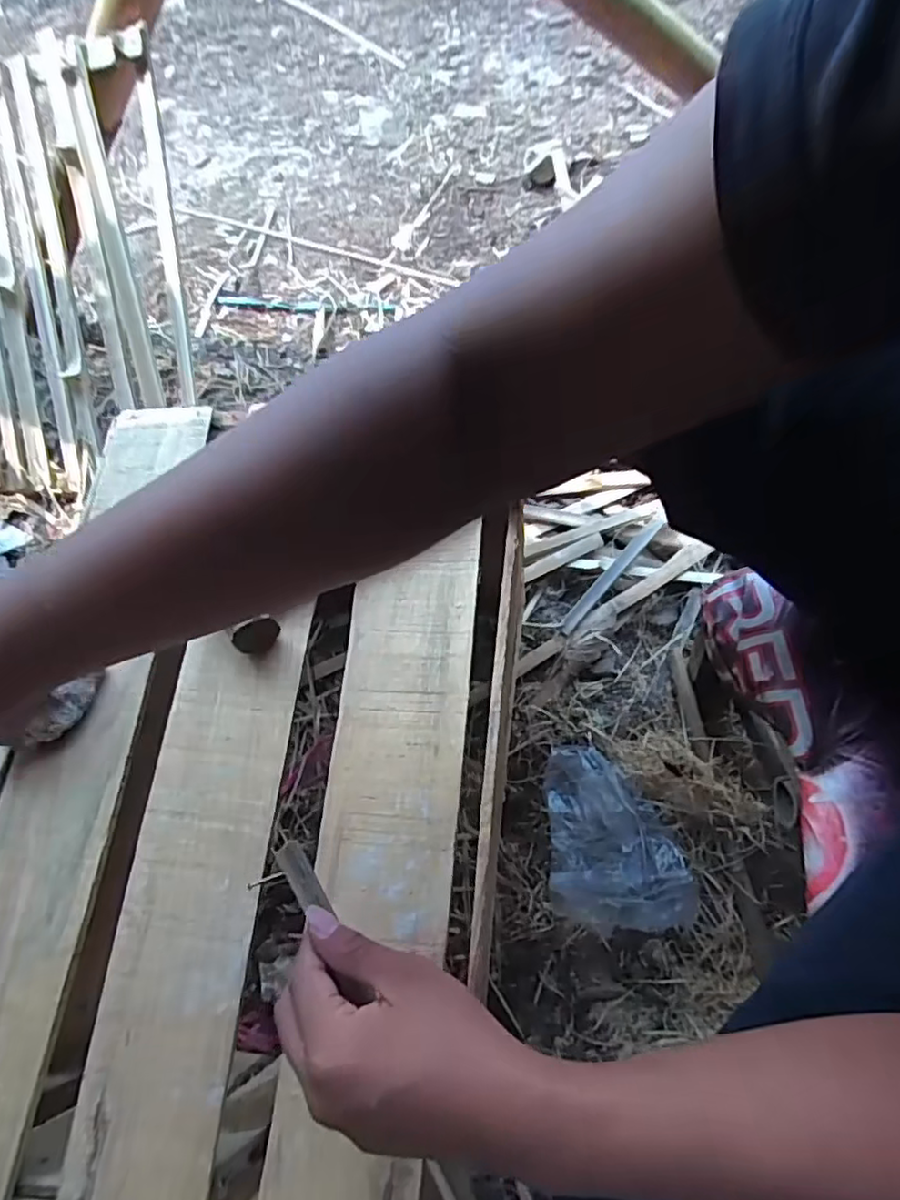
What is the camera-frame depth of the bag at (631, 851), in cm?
67.7
